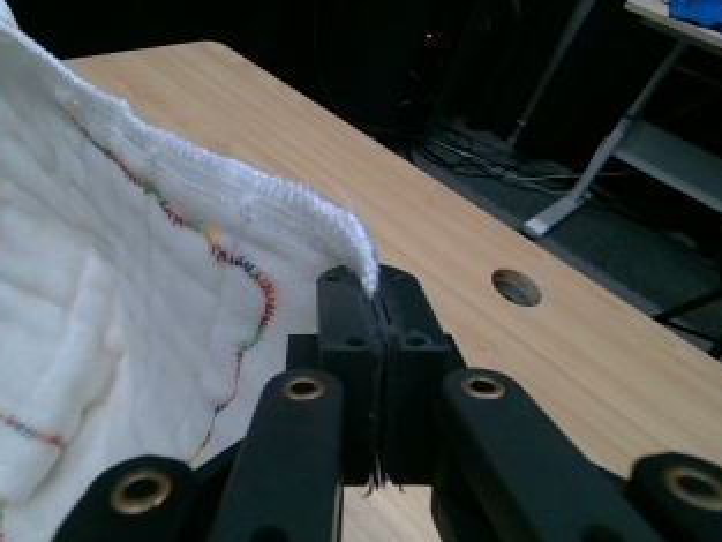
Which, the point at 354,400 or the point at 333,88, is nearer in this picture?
the point at 354,400

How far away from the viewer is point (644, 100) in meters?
1.81

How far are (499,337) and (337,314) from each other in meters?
0.36

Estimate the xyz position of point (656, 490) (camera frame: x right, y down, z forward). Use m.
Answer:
(0.031, 0.023, 0.056)

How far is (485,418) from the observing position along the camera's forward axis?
66 millimetres

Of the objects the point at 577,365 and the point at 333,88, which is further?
the point at 333,88

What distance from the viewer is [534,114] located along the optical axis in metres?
2.20

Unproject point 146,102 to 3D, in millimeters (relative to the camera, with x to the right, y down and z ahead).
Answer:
(-236, -185, 532)

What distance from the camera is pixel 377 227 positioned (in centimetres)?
48.8

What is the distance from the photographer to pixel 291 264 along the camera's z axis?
4.64 inches

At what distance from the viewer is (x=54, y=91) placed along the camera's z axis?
0.461 ft

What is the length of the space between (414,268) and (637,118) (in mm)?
1829

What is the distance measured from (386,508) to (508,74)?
86.81 inches

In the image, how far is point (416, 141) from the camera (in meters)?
1.98

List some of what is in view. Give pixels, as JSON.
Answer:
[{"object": "cloth", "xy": [98, 245]}]

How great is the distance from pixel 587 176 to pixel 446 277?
177.3 centimetres

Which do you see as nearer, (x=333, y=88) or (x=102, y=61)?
(x=102, y=61)

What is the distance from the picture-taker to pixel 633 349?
464 mm
